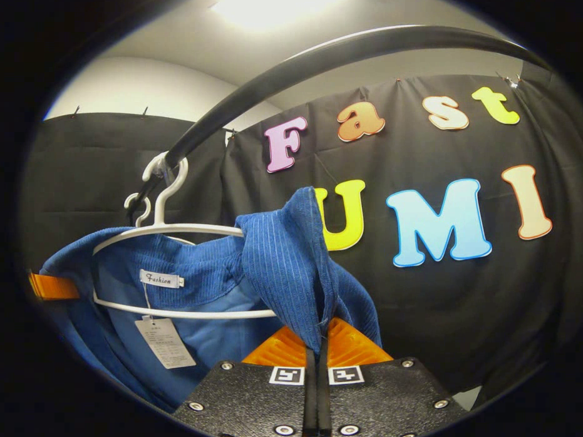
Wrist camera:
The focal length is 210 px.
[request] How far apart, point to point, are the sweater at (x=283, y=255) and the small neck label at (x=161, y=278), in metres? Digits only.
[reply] 0.151
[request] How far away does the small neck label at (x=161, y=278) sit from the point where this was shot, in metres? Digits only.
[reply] 0.173
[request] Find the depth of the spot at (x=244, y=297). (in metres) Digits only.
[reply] 0.183
